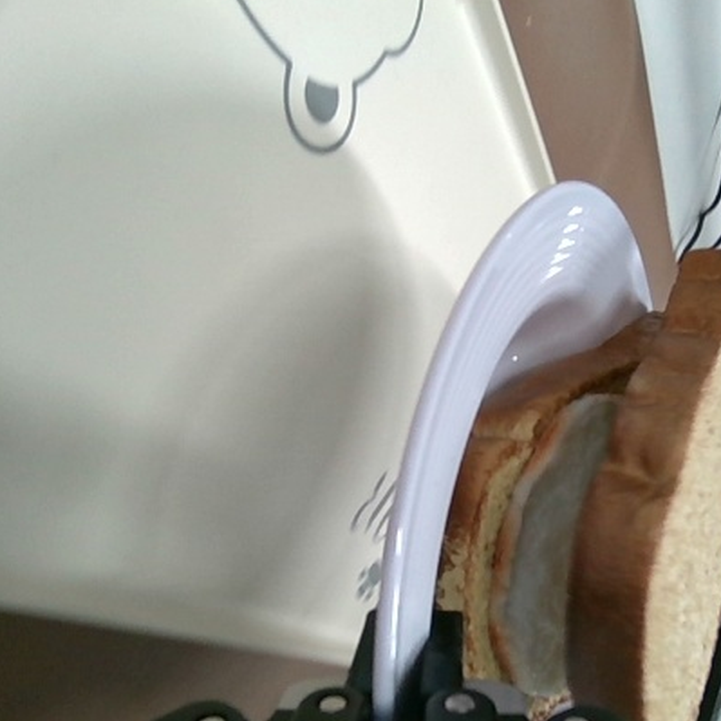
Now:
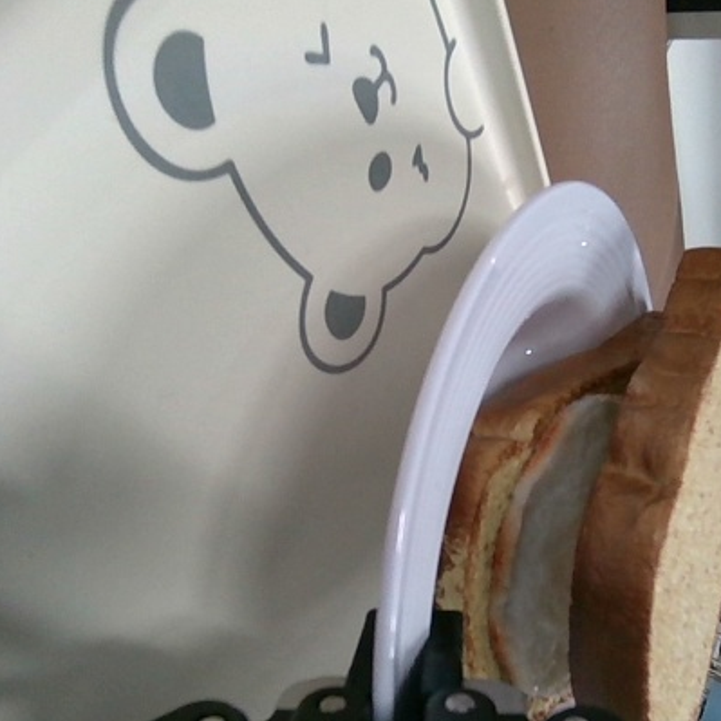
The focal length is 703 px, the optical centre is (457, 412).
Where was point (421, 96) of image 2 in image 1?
out of view
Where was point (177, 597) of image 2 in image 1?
[208, 319]
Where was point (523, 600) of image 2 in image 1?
moved
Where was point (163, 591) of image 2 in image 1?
[196, 311]
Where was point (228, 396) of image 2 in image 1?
[232, 155]
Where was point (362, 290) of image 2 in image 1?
[335, 78]
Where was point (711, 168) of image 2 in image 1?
[674, 12]
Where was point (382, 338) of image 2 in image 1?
[355, 128]
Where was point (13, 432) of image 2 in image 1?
[78, 151]
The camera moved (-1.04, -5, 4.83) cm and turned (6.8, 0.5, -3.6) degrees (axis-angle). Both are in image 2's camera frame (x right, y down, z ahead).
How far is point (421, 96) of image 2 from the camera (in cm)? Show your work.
Same point in image 1: out of view, so can't triangulate
Depth by eye ≈ 19.4 cm
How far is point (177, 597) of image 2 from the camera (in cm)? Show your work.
Same point in image 1: (208, 319)
Lens distortion: small
With the camera's turn undone = (208, 319) rotated by (-6.8, -0.5, 3.6) degrees = (207, 387)
Parallax in y = 387 − 597 = -210 px
Pixels from centre = 387 − 412 = -25 px
Depth = (focal length × move down − pixels from centre × move ahead) ÷ parallax = (703 × (-5) − (-25) × 4.83) ÷ (-210) = (-3515 − (-120.75)) ÷ (-210) = -3394.25 ÷ (-210) = 16.2 cm
